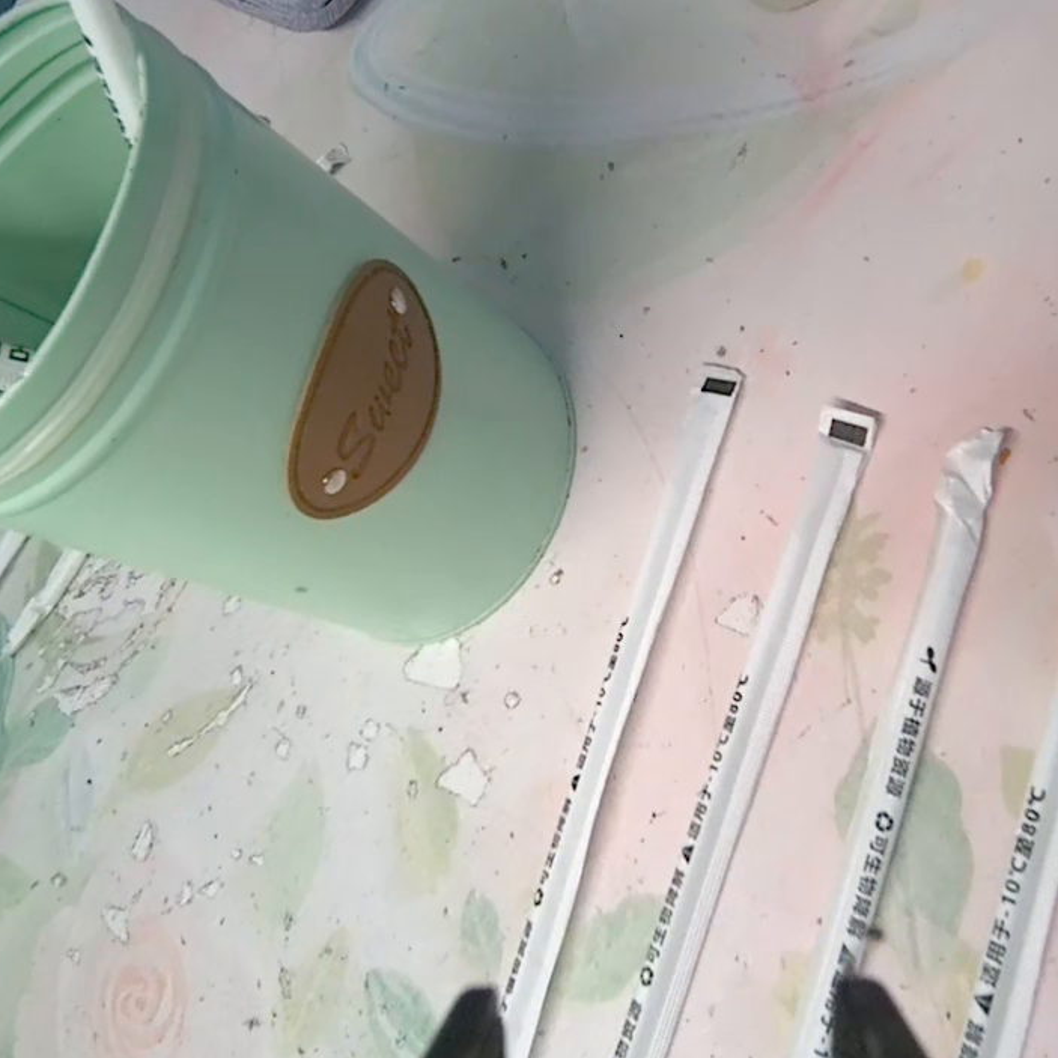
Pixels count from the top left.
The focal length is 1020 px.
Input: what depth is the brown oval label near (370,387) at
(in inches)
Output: 9.2 inches or so.
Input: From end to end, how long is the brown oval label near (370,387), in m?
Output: Roughly 0.056 meters.
